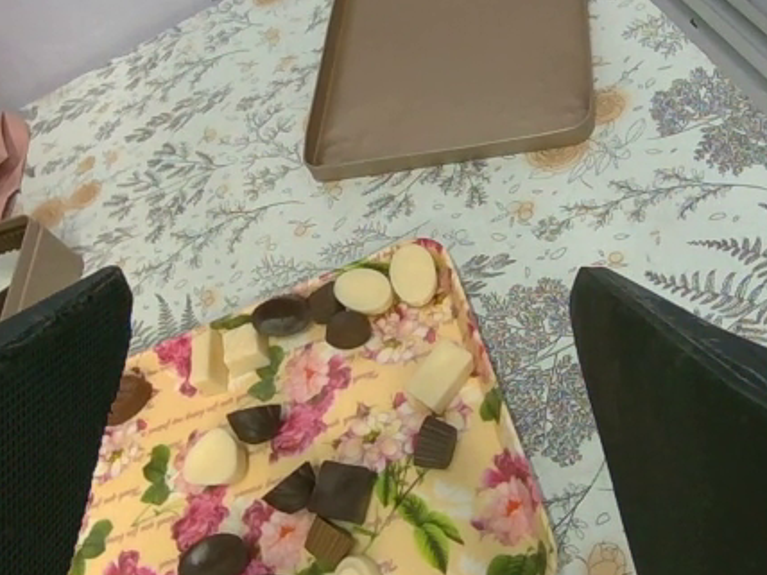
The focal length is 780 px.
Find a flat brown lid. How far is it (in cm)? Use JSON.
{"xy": [457, 20], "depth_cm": 60.4}
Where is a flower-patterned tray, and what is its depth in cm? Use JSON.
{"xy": [495, 472], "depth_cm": 38.2}
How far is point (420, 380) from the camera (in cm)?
41.2
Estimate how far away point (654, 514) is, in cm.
11.0
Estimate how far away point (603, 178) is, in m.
0.467
